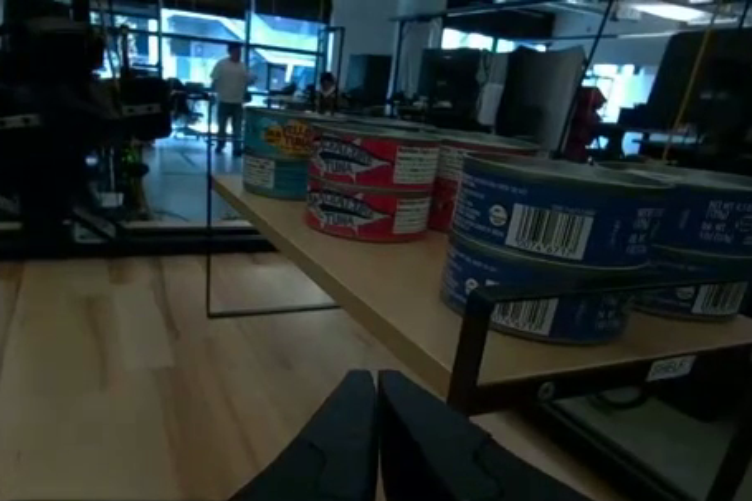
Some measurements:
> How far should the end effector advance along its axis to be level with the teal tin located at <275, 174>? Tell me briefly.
Something like 0.34 meters.
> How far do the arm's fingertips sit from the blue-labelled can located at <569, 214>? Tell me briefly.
About 0.13 meters.
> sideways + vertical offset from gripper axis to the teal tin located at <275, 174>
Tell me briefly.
0.05 meters left and 0.00 meters up in the gripper frame.
